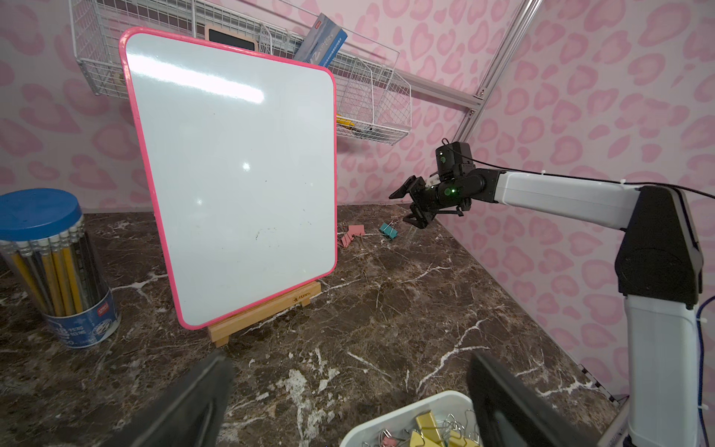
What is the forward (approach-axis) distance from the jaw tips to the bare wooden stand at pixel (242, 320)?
approximately 214 mm

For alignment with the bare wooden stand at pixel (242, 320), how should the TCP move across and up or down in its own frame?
left: 163 mm / down: 208 mm

